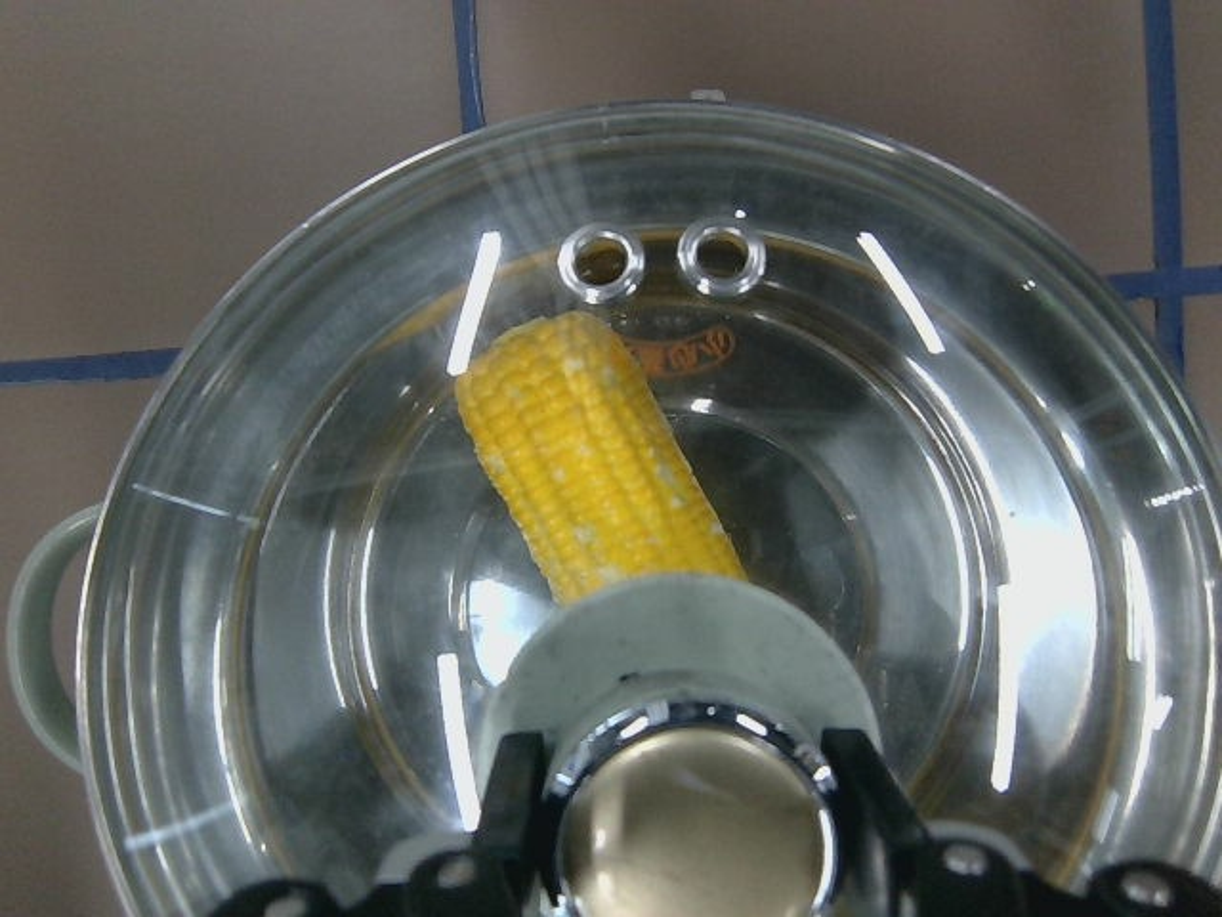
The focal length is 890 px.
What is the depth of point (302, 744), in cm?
24.5
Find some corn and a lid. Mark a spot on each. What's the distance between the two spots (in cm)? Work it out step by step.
Corn: pixel (587, 467), depth ≈ 22.4 cm
Lid: pixel (936, 434), depth ≈ 25.8 cm
Difference in the image plane ≈ 10.1 cm
Depth difference = 25.8 − 22.4 = 3.4 cm
Total distance = √(difference in the image plane² + depth difference²) = √(10.1² + 3.4²) = 10.7 cm
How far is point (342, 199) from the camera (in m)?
0.191
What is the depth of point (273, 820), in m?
0.222
